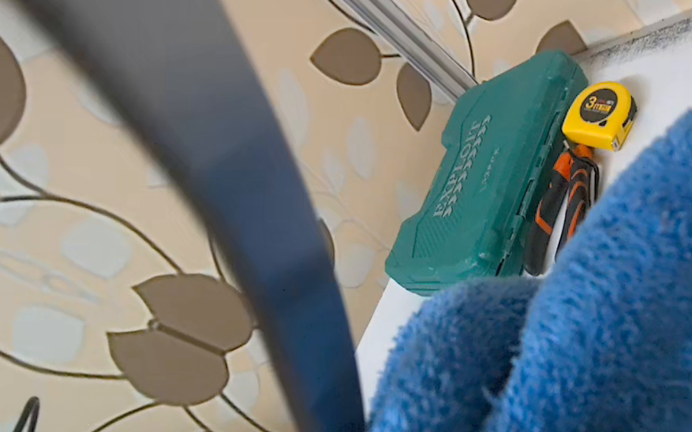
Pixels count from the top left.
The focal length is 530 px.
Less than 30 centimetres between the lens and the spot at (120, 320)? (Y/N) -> N
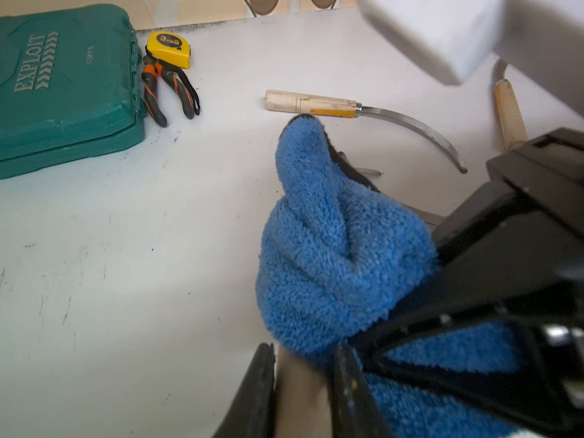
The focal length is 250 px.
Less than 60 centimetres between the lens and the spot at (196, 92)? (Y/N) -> Y
